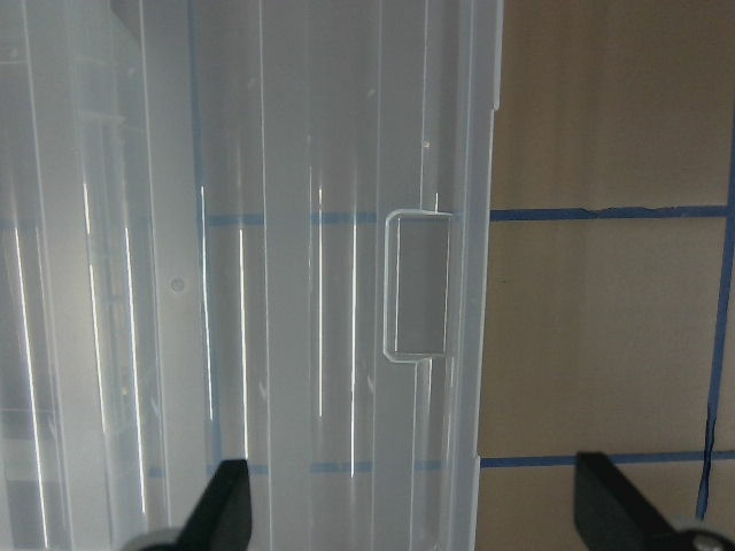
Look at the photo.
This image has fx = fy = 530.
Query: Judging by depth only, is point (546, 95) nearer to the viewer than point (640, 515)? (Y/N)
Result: N
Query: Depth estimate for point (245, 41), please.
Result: 17.3 inches
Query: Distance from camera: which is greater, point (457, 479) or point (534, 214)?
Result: point (534, 214)
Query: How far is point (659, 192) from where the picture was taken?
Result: 18.8 inches
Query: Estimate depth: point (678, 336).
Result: 19.8 inches
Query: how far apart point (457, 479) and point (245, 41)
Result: 14.6 inches
